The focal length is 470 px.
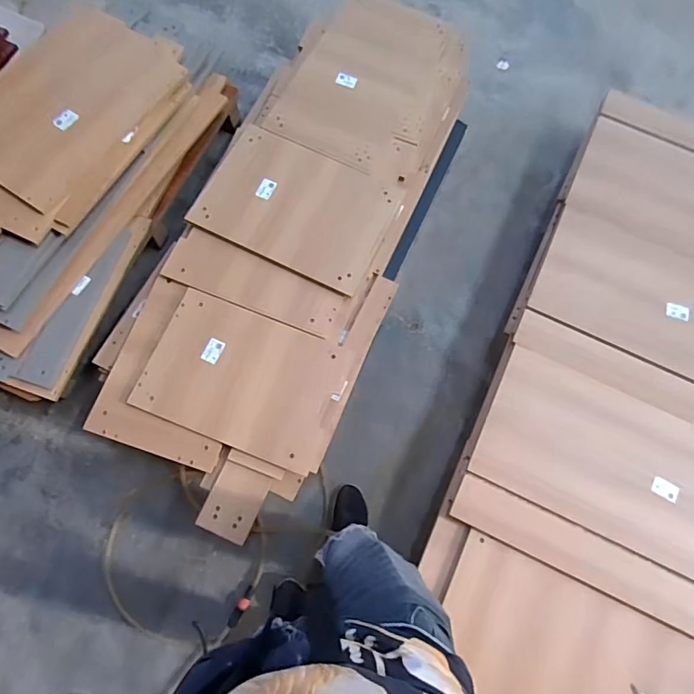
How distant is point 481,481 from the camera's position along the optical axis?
1122 millimetres

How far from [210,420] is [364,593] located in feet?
2.122

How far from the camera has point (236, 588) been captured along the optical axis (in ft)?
3.968

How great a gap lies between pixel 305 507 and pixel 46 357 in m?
0.781

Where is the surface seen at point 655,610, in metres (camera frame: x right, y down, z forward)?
(0.684, 0.585, 1.046)

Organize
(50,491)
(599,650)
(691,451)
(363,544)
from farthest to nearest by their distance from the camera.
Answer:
(50,491), (691,451), (599,650), (363,544)

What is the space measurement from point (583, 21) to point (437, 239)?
3.477 feet

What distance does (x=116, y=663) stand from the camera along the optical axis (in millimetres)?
1144

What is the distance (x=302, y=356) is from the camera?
3.837 ft

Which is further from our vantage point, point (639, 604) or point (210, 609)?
point (210, 609)

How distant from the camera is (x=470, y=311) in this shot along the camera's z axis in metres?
1.430

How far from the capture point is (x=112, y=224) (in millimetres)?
1282

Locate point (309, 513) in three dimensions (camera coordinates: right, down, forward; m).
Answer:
(-0.101, 0.449, 1.264)

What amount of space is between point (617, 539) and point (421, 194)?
103.7 cm

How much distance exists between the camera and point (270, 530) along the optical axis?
1254 millimetres

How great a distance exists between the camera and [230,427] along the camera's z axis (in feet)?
3.689

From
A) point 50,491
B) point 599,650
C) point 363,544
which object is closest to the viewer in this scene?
point 363,544

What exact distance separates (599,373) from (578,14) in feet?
4.704

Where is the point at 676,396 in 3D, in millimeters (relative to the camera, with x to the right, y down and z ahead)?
(820, 122, 1174)

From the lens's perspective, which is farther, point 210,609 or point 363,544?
point 210,609

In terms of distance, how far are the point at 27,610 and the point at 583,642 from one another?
1.318m

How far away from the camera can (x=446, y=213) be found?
1.536m
